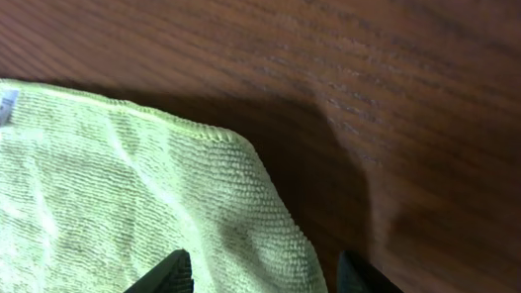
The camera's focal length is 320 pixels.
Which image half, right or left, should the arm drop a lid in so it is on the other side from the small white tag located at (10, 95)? Right.
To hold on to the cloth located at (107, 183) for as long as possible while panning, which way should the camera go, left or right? Left.
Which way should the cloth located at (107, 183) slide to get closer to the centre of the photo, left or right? Right.
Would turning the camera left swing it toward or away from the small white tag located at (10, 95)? Toward.
